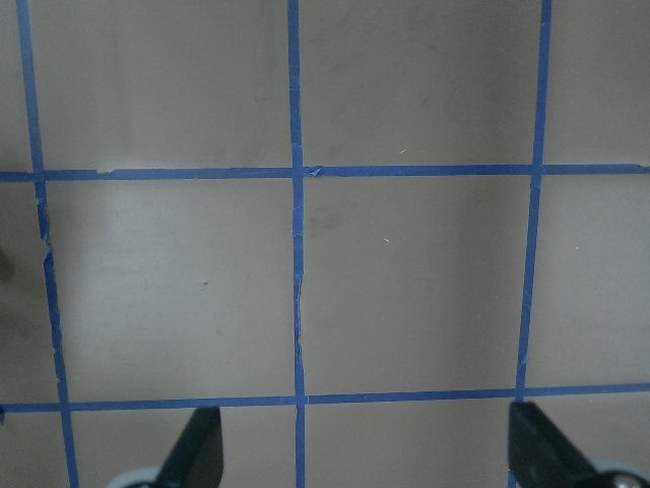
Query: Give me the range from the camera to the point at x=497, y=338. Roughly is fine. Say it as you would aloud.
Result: Fifty centimetres
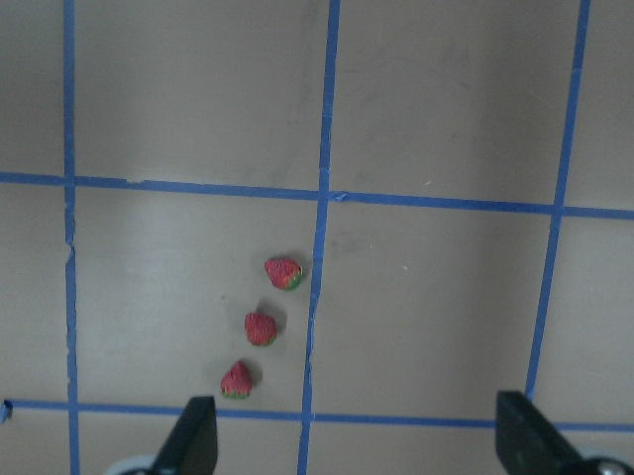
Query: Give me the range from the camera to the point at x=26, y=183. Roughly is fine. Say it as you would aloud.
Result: Forty-four centimetres
